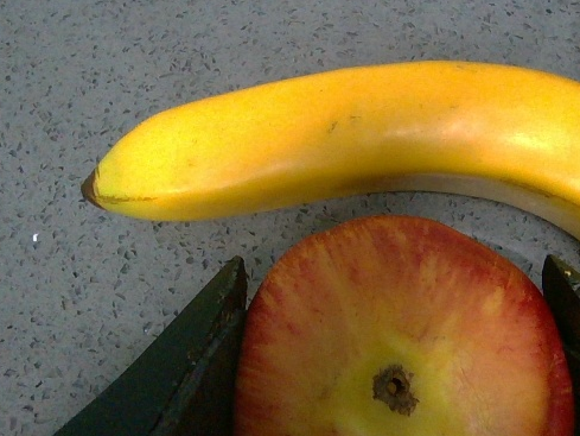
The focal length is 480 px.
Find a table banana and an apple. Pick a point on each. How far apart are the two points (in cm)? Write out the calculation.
Table banana: pixel (530, 140), depth ≈ 11.8 cm
Apple: pixel (394, 332), depth ≈ 7.4 cm
Offset across the image ≈ 5.0 cm
Depth offset = 11.8 - 7.4 = 4.4 cm
Total distance = sqrt(offset across the image^2 + depth offset^2) = sqrt(5.0^2 + 4.4^2) = 6.7 cm
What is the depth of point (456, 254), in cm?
8.0
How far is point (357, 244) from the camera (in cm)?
8.1
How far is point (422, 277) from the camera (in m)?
0.08
